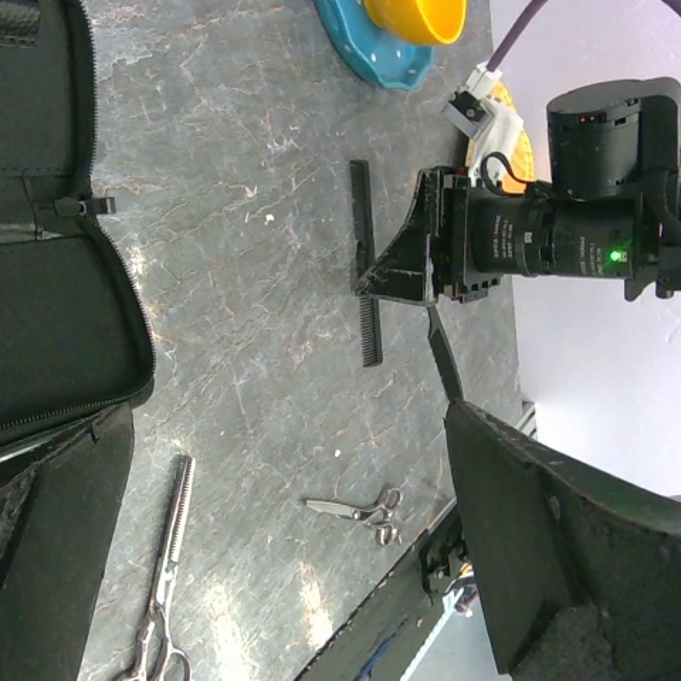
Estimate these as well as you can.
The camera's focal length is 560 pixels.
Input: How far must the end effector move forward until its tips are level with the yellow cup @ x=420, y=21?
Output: roughly 15.5 inches
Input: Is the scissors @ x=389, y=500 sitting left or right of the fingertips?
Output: right
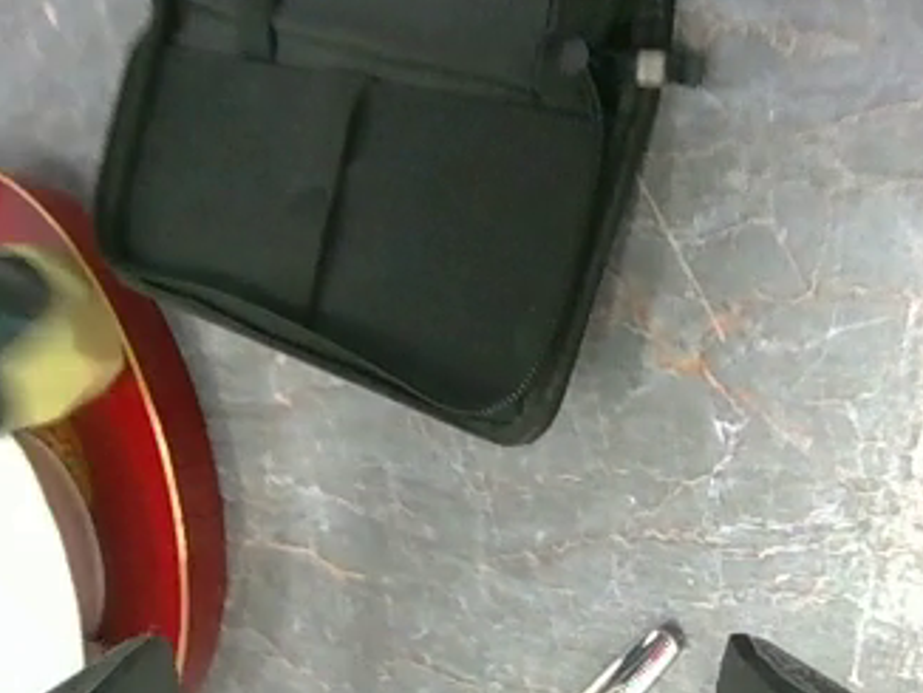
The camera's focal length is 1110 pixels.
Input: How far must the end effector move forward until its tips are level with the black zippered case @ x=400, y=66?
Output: roughly 9.3 inches
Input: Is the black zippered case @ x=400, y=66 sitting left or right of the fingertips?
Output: left
